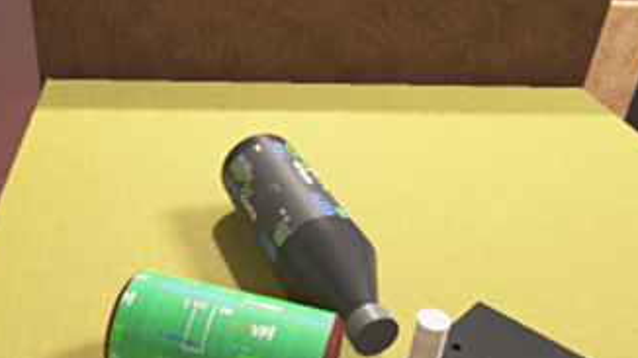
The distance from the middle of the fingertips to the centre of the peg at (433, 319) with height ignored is 20.0 cm.
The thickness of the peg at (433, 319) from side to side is 1.6 cm.
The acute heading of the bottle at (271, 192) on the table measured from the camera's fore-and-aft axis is 27 degrees.
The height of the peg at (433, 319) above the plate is 5.2 cm.
